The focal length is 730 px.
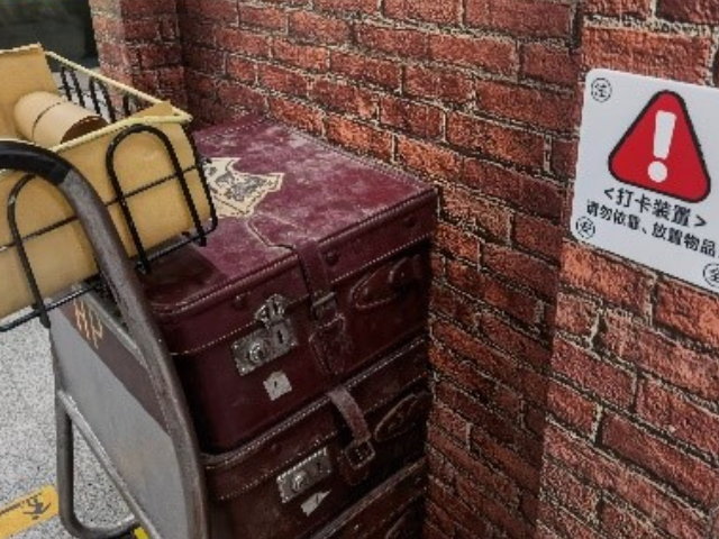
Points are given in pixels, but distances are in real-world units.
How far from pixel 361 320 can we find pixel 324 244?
0.25 m

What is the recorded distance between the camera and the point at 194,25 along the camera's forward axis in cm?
253

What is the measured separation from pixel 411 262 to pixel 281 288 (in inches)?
16.2

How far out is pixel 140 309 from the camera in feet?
4.21

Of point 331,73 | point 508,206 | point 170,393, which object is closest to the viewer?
point 170,393

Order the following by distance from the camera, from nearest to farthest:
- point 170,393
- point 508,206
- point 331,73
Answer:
point 170,393, point 508,206, point 331,73

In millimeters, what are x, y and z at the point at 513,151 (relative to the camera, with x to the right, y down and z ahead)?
(326, -250, 1540)

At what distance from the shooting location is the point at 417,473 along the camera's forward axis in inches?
80.9

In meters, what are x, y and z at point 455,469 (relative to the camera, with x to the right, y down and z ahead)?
(0.27, 0.56, 2.05)

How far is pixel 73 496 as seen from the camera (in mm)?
2331

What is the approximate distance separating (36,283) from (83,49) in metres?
7.71

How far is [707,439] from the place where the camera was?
1.07 m

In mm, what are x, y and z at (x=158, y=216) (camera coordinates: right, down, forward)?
(-374, -100, 1386)

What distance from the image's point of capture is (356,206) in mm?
1674

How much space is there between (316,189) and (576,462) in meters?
0.86

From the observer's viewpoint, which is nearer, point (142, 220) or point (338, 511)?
point (142, 220)

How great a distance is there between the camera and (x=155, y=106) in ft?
4.36

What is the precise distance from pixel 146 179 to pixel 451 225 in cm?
75

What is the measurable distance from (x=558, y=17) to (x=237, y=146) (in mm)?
983

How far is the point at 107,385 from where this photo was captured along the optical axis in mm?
1803

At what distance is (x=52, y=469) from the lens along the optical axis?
2636 millimetres

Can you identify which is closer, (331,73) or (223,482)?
(223,482)
